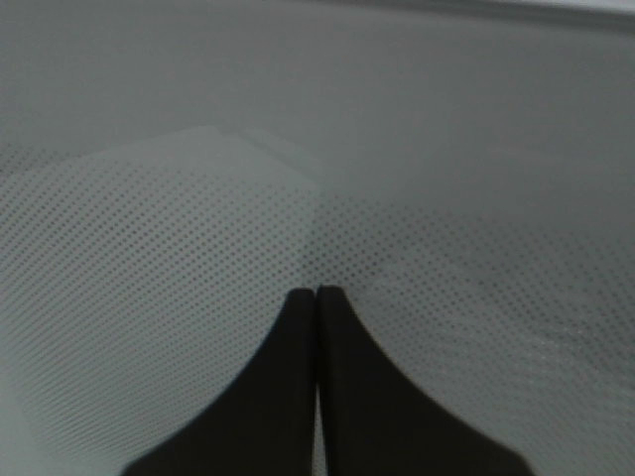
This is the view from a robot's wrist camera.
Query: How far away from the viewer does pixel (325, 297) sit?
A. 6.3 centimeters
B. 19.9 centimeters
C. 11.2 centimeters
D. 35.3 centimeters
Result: C
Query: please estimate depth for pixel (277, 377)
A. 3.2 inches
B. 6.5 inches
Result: A
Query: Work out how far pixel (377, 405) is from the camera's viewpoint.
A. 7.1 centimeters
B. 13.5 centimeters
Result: A
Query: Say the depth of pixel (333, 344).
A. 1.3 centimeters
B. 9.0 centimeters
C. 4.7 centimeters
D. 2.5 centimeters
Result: B
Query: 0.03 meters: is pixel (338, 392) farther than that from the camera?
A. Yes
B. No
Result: A
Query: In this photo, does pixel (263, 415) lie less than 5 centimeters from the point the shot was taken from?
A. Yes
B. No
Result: B
